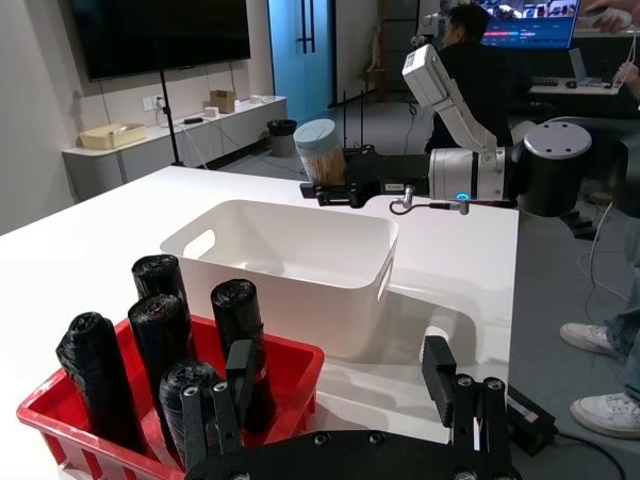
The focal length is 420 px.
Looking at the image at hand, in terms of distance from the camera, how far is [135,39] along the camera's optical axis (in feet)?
9.502

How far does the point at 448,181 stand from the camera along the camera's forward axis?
0.444m

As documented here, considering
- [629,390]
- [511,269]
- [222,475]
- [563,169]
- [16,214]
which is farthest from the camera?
[16,214]

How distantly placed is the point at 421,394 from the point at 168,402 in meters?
0.293

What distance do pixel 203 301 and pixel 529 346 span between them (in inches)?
52.78

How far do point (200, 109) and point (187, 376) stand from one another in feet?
12.134

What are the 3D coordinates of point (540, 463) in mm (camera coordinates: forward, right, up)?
(1072, 576, -585)

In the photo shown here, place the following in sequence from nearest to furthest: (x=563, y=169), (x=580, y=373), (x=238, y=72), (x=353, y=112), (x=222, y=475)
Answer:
1. (x=222, y=475)
2. (x=563, y=169)
3. (x=580, y=373)
4. (x=238, y=72)
5. (x=353, y=112)

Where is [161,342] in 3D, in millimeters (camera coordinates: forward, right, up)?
(351, -134, -86)

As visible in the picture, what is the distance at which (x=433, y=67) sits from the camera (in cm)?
36.9

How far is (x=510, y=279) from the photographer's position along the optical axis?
26.42 inches

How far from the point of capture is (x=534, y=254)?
6.912ft

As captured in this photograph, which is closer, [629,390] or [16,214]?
[629,390]

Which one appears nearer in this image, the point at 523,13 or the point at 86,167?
the point at 86,167

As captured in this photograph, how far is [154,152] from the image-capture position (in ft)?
9.324

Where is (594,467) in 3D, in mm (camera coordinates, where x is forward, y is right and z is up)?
(1060, 711, -590)

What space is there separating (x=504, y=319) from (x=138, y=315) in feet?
1.543

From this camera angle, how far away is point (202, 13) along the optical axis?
3320 mm

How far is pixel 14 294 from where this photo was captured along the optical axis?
2.256 feet

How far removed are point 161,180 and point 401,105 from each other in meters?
5.199

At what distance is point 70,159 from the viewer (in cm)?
267.7

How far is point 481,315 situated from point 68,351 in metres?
0.504

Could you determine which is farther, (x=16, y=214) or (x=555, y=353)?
(x=16, y=214)
